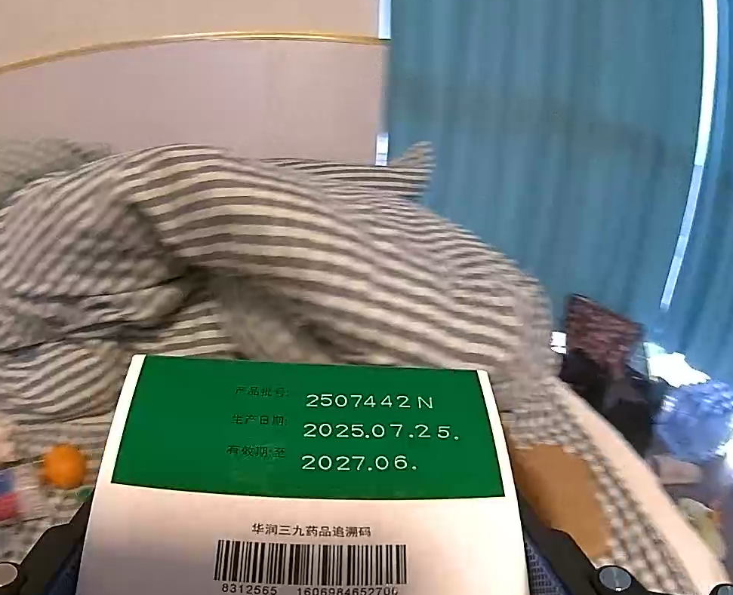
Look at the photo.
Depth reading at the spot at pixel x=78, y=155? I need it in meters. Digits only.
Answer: 0.596
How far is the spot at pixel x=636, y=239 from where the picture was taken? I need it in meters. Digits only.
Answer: 1.849
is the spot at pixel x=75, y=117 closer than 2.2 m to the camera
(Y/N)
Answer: Y.
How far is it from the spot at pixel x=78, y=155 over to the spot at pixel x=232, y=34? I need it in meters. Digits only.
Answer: 0.766
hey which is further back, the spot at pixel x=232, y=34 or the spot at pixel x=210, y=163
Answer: spot at pixel x=232, y=34
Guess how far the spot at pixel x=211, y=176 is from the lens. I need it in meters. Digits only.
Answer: 0.429
